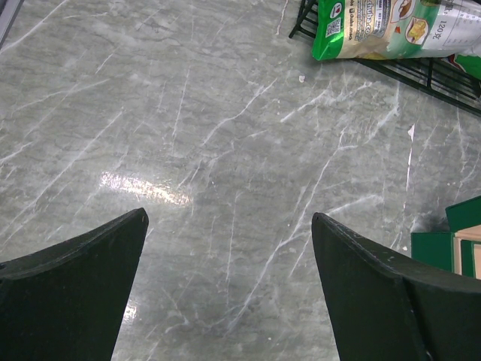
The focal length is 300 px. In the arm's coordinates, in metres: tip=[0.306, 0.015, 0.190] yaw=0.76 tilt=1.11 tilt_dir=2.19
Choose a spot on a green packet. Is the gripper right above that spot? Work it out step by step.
Green packet: at (368, 29)
Where the gripper would land: (191, 231)
Offset right in the picture ≈ 0.175 m
Offset up in the picture ≈ 0.217 m
Picture right, in the arm's axes = (cos(yaw), sin(yaw)) = (cos(0.76), sin(0.76)) = (0.725, 0.689)
Picture up, in the arm's axes = (-sin(yaw), cos(yaw)) = (-0.689, 0.725)
Move = offset right * picture right + offset up * picture up = 0.175 * (0.725, 0.689) + 0.217 * (-0.689, 0.725) = (-0.023, 0.278) m
New position = tip + move = (0.306, 0.015) + (-0.023, 0.278) = (0.283, 0.293) m
Distance to move = sqrt((-0.023)^2 + 0.278^2) = 0.279 m
Lined up (within 0.02 m)? 0.279 >= 0.02, so no
